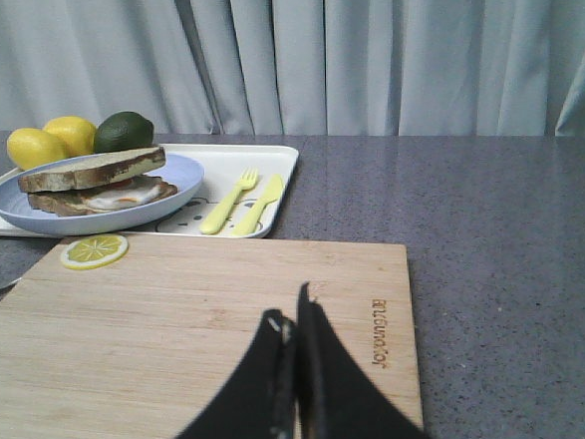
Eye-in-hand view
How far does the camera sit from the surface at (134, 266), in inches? approx. 17.0 in
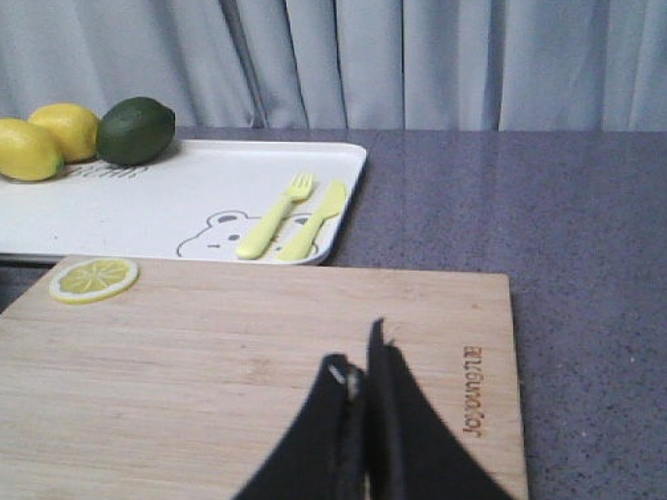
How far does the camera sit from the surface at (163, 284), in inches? approx. 18.0 in
